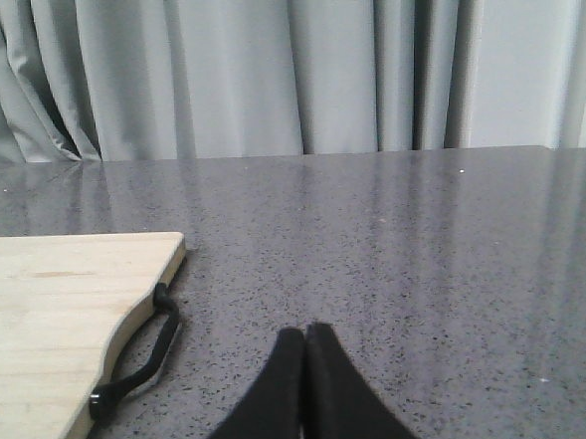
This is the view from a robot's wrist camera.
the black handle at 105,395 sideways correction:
Left: 95 millimetres
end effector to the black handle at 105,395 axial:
90 millimetres
